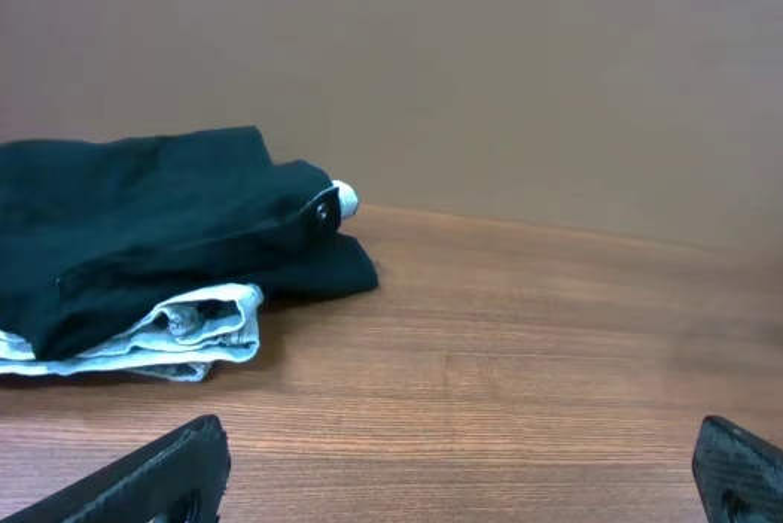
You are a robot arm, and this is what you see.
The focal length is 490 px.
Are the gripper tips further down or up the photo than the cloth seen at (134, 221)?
The gripper tips are further down in the photo.
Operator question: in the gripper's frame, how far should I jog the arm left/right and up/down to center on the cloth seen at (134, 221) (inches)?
The gripper should go 8.7 inches to the left and 1.6 inches down.
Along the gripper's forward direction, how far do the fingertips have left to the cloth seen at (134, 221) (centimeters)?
23.2 centimeters along the approach axis.
